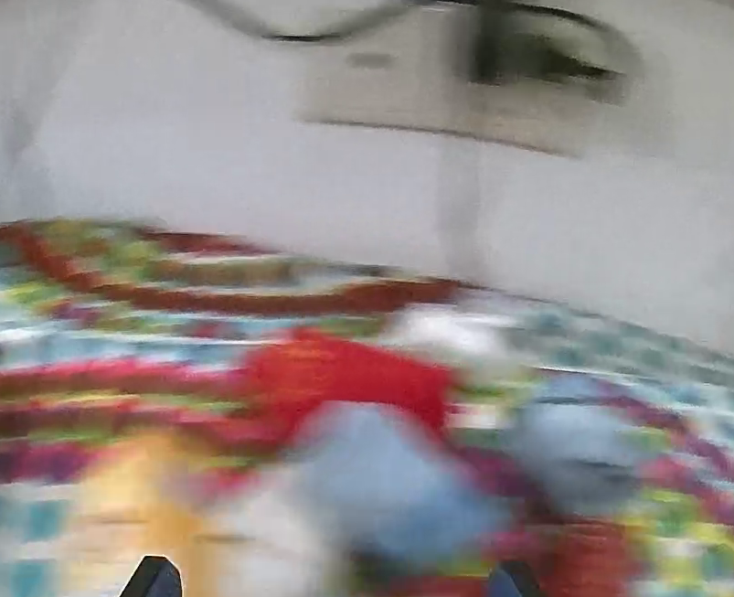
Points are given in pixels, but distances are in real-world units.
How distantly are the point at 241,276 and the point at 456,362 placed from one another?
0.176 meters

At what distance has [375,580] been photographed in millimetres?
200

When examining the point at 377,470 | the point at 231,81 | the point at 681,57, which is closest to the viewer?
the point at 377,470

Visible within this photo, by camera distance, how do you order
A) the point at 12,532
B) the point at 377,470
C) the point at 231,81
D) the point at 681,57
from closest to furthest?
the point at 377,470
the point at 12,532
the point at 681,57
the point at 231,81

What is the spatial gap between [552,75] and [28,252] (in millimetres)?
403

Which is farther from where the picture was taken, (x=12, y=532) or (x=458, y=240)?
(x=458, y=240)

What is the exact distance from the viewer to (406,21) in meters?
0.318

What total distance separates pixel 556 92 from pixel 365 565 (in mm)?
289

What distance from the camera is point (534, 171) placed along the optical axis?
356 millimetres

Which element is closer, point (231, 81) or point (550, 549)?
point (550, 549)

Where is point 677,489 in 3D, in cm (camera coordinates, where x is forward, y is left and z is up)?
(25.4, -16.7, -9.2)

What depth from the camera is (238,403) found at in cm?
29.0

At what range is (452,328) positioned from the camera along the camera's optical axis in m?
0.306

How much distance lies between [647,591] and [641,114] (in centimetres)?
27.9

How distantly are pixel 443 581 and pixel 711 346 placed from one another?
309 mm

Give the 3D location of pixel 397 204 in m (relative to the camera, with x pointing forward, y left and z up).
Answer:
(0.383, -0.021, 0.065)

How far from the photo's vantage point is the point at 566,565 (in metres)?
0.212

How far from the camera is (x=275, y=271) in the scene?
0.398 metres

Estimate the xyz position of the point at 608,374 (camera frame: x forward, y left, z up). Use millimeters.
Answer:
(336, -155, -43)

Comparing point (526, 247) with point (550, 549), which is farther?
point (526, 247)

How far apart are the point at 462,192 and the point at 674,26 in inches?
7.37

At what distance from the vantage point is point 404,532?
171 mm

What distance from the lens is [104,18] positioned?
343 mm
